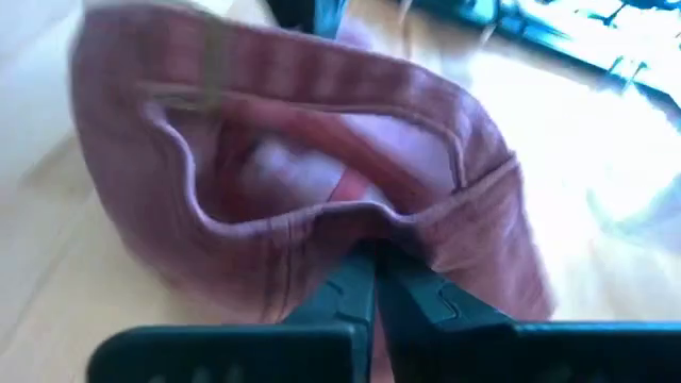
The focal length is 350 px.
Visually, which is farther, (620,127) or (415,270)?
(620,127)

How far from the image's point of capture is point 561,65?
45.1cm

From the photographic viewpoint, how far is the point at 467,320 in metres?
0.06

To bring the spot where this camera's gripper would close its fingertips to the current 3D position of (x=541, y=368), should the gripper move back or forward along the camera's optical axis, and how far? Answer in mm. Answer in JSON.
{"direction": "back", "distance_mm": 73}

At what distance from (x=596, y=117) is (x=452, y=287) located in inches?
17.07

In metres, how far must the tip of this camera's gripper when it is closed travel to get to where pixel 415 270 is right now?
0.03

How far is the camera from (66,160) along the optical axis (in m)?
0.18

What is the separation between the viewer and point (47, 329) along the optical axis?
13.7 centimetres

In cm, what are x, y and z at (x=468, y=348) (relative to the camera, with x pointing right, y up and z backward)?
(1.6, -2.0, -4.5)

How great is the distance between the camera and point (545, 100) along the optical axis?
14.98 inches

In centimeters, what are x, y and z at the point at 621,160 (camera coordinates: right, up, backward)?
(28.8, 3.5, -35.6)

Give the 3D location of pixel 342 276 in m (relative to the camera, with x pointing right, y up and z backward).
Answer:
(-0.001, -0.018, -0.076)

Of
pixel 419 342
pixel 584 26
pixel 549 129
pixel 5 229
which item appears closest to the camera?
pixel 419 342

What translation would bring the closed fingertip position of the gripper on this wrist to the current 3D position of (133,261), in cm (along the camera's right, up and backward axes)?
(-11.0, -1.3, -5.2)

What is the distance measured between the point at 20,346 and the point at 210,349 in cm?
15.4

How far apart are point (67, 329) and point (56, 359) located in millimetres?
11

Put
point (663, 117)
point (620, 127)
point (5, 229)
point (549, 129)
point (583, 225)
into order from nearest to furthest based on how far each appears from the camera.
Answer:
point (5, 229) → point (583, 225) → point (549, 129) → point (620, 127) → point (663, 117)

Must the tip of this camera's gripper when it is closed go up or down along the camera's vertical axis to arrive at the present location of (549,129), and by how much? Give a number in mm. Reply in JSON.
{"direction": "up", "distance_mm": 83}

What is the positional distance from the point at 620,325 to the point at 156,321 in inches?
6.50

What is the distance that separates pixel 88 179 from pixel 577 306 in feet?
0.99

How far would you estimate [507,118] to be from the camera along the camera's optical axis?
13.19 inches

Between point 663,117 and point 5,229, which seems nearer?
point 5,229

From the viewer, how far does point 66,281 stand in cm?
14.8

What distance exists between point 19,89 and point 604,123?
0.52m

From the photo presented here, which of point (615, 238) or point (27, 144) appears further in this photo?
point (615, 238)

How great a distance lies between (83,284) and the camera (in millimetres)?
149

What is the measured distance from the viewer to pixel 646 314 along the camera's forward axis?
24.1cm
